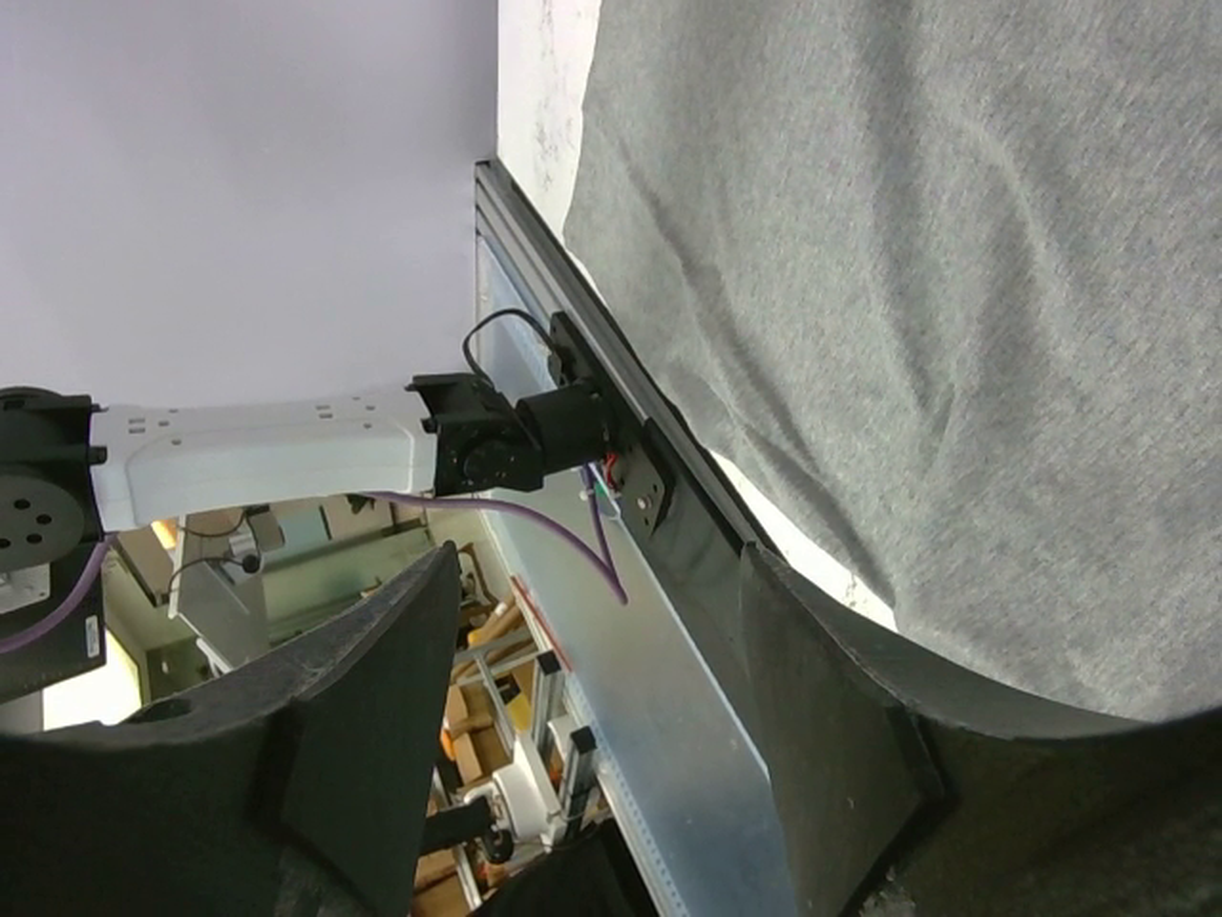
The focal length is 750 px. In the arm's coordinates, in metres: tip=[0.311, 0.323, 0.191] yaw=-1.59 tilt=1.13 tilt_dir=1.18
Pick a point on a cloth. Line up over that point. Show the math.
Cloth: pixel (902, 239)
Spot straight below the gripper: (1142, 389)
Error right in the image: about -0.099 m
Error up in the image: about 0.022 m
Image right, in the arm's axes = (cos(yaw), sin(yaw)) = (cos(-1.59), sin(-1.59)) = (-0.019, -1.000)
Image up, in the arm's axes = (-sin(yaw), cos(yaw)) = (1.000, -0.019)
Move = error right * image right + error up * image up = -0.099 * (-0.019, -1.000) + 0.022 * (1.000, -0.019) = (0.024, 0.099) m
New position = tip + move = (0.311, 0.323) + (0.024, 0.099) = (0.335, 0.422) m
Length of the move = sqrt(0.024^2 + 0.099^2) = 0.102 m
Already lined up (within 0.02 m)? 0.102 >= 0.02, so no
